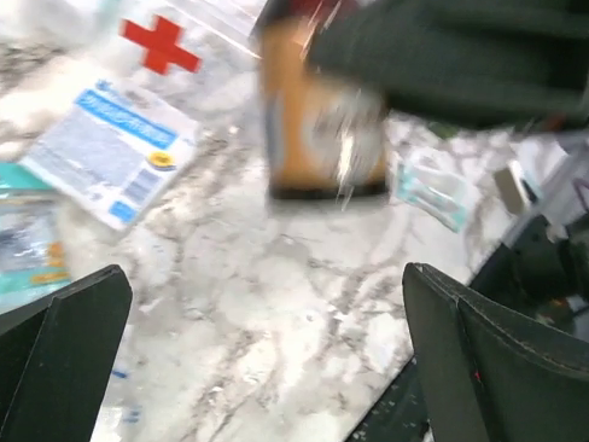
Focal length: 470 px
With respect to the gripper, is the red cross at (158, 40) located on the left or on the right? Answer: left
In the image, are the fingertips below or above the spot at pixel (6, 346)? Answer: above
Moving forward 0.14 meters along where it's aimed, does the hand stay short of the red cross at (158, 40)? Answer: yes
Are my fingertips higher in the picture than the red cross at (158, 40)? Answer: no
